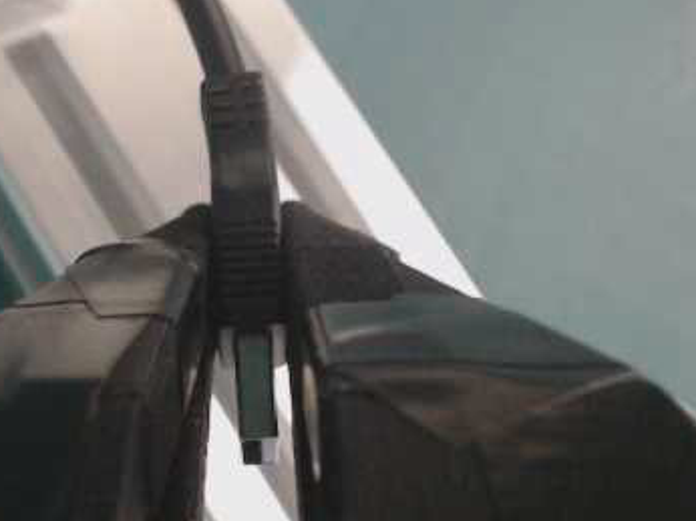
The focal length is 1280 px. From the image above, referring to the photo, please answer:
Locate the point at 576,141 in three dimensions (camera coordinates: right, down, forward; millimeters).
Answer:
(43, -23, 246)

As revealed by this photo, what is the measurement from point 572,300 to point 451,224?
0.085ft

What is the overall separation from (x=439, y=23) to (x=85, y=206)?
0.087 m

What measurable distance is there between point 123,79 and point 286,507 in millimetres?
69

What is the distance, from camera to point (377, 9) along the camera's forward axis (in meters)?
0.239

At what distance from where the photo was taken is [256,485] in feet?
0.610

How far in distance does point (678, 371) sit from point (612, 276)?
0.020 m

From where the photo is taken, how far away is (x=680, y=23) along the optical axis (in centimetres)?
26.5

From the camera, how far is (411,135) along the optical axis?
0.233 m

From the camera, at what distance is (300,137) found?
21.0 cm

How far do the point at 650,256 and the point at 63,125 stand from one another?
0.374ft

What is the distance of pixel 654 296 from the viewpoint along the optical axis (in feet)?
0.788

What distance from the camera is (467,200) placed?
233 mm

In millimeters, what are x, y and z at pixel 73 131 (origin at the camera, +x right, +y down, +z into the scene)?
(-41, -19, 190)

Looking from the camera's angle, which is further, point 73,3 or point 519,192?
point 519,192

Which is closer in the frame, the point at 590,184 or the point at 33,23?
the point at 33,23

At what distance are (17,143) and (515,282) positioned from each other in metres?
0.092

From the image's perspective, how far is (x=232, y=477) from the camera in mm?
186

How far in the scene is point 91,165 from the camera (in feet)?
0.621

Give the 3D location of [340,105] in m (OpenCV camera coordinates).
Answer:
(-0.001, -0.026, 0.215)
